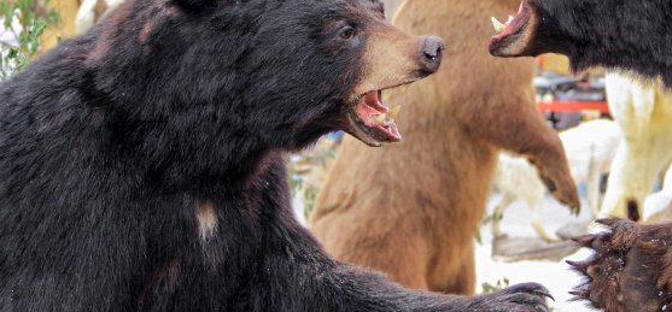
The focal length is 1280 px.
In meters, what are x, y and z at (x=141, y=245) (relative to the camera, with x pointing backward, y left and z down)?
(-2.10, 0.31, 0.14)

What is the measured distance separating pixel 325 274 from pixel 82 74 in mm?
571

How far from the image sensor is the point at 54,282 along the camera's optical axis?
200 centimetres

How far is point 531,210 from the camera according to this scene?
8.95 meters

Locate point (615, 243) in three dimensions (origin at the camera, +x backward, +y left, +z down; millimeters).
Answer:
(-2518, -554, 175)

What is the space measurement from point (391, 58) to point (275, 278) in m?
0.46

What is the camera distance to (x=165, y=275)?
2.16m

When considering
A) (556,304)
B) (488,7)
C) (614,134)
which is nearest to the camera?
(488,7)

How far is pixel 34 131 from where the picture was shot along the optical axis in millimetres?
2073

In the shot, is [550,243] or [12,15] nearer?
[12,15]

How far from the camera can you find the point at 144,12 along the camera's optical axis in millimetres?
2142

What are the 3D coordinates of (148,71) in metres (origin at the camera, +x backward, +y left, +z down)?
(-2.11, 0.30, -0.14)

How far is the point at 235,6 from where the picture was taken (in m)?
2.14

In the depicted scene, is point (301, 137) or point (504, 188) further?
point (504, 188)

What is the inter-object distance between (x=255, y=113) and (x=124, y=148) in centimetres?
22

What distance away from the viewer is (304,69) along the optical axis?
2145mm

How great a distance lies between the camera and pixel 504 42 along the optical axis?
7.66 ft

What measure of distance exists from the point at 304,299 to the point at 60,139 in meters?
0.55

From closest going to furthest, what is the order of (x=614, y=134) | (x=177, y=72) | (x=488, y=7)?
(x=177, y=72) < (x=488, y=7) < (x=614, y=134)

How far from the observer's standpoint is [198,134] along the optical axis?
2.11 metres

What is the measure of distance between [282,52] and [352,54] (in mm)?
121

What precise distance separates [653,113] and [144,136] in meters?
4.46

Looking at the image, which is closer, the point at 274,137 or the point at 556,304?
the point at 274,137
